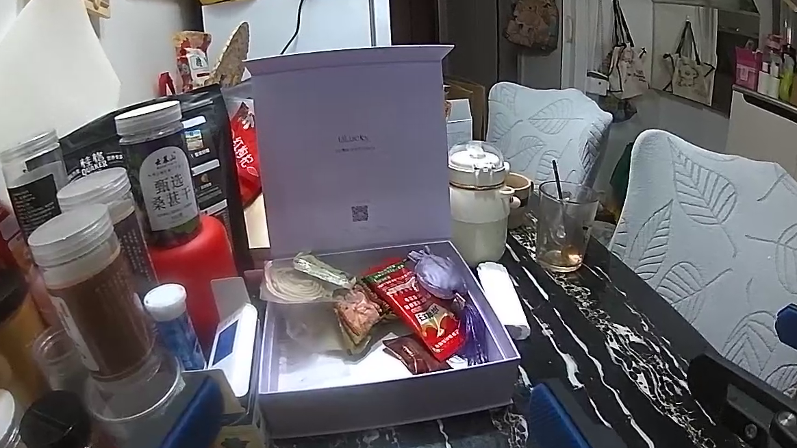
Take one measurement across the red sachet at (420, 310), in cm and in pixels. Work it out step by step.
Physical size ≈ 12.9 cm
Edge pixels: (379, 265), (457, 350)
Size in pixels = √((457 - 379)² + (350 - 265)²) = 115 px
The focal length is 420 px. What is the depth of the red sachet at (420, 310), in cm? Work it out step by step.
Distance from the camera = focal length · physical size / size in pixels = 420 · 12.9 / 115 = 47.1 cm
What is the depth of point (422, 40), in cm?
363.1
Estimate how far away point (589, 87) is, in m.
1.823
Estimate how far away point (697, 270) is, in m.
0.466
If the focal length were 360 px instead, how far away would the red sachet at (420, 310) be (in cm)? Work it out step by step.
Distance from the camera = focal length · physical size / size in pixels = 360 · 12.9 / 115 = 40.4 cm
